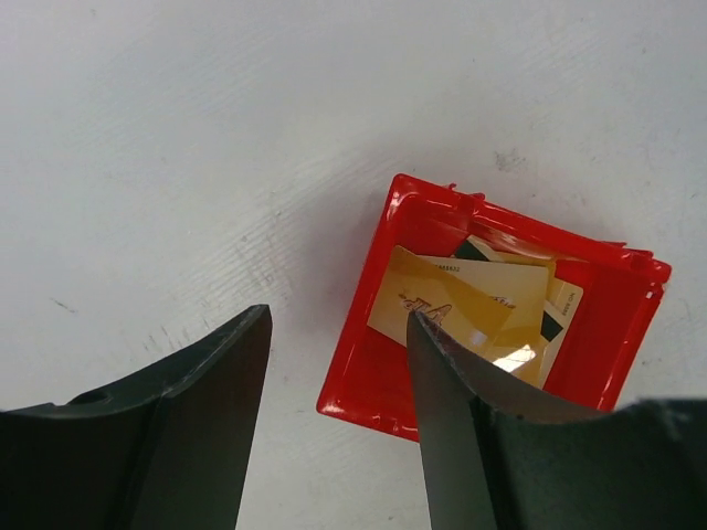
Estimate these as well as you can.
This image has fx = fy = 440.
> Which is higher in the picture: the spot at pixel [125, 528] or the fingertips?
the fingertips
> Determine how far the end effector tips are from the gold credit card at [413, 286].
5.2 inches
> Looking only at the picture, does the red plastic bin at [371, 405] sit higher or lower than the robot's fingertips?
lower
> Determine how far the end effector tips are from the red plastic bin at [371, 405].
3.2 inches
